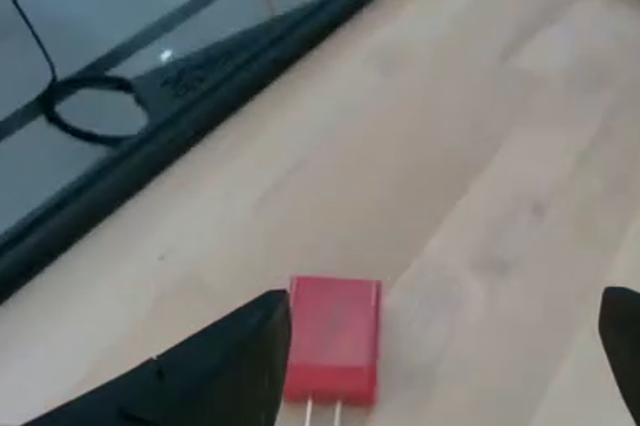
wrist camera vertical offset from the gripper axis to the red block at (335,338)
Give it in metres.
0.084 down
Tell me whether the red block at (335,338) is left or right of the end effector.
left
What's the approach distance from the fingertips to the red block at (335,338), in metres? Leave out the unit.
0.117
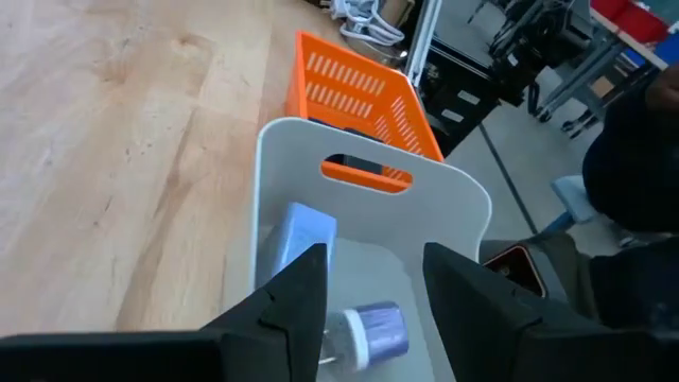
Tell me whether the blue block at (299,239) is left or right of the end effector.
left
What's the approach distance from the fingertips to the blue block at (299,239), in metres? Leave out the unit.
0.052
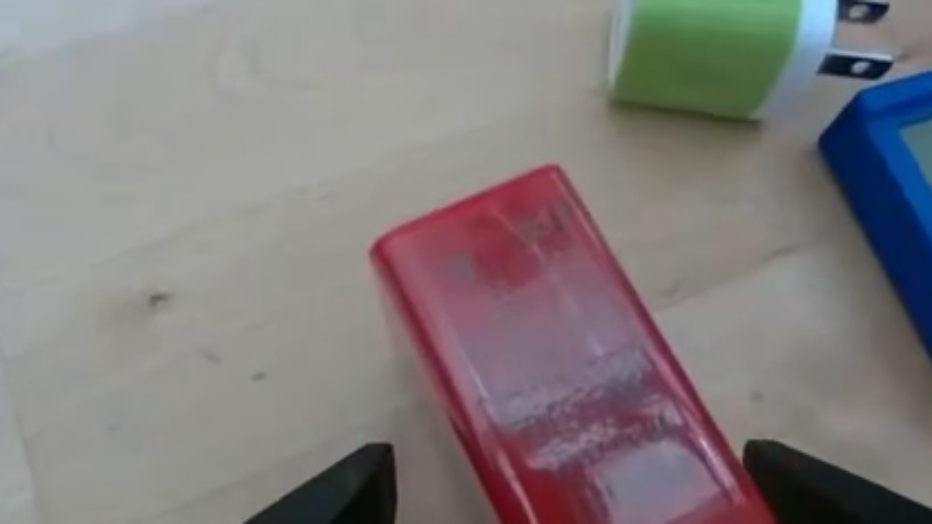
Tell me whether the green-and-white plug adapter at (716,18) is left or right of the end effector.
right
What's the approach distance from the fingertips to the green-and-white plug adapter at (716,18), in metres? Leave out the unit.
0.036
